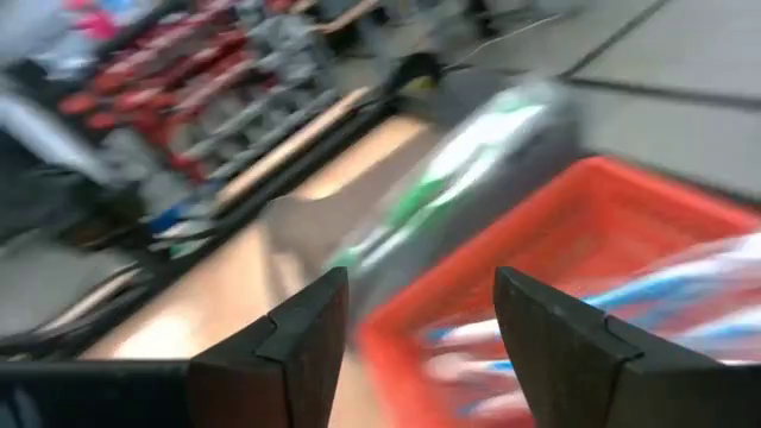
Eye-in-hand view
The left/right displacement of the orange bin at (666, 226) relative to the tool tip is 12 cm to the right.
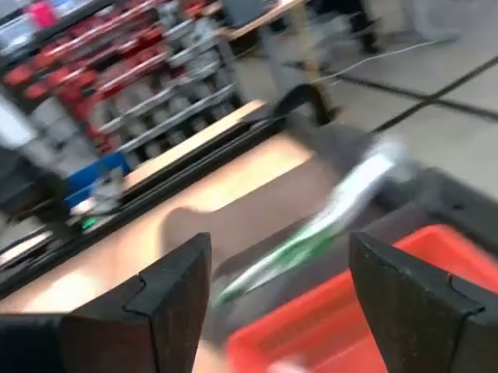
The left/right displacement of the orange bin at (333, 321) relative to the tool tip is 5 cm to the right.
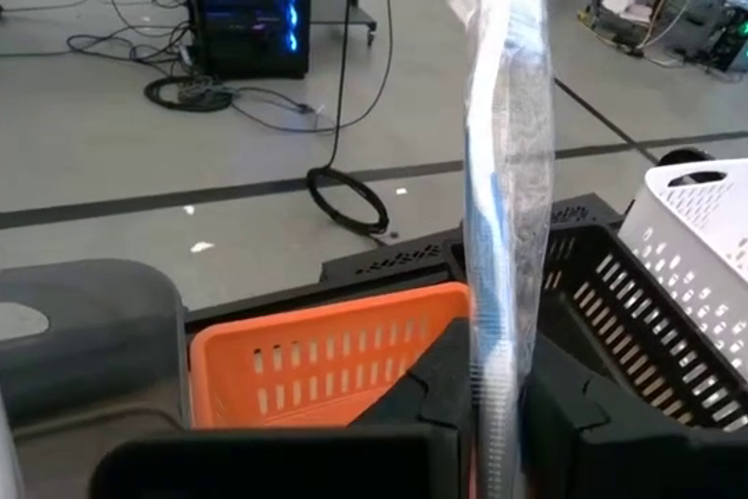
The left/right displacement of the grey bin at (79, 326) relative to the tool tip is 13 cm to the left.
